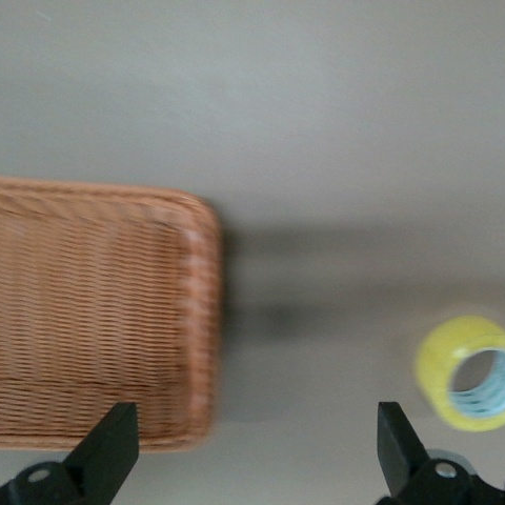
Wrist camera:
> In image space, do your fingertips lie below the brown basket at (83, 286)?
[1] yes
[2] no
[1] yes
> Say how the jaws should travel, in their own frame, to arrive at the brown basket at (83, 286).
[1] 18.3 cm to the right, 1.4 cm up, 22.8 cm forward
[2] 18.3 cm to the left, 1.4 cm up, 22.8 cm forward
[2] 18.3 cm to the left, 1.4 cm up, 22.8 cm forward
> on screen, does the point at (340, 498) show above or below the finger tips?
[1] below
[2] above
[1] below
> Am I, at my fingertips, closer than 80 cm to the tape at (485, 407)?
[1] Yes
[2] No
[1] Yes
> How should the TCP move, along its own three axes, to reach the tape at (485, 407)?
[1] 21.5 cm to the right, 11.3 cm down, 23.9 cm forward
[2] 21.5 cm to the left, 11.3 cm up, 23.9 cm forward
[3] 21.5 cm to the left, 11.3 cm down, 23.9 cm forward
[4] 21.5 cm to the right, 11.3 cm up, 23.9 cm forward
[1] 21.5 cm to the right, 11.3 cm down, 23.9 cm forward
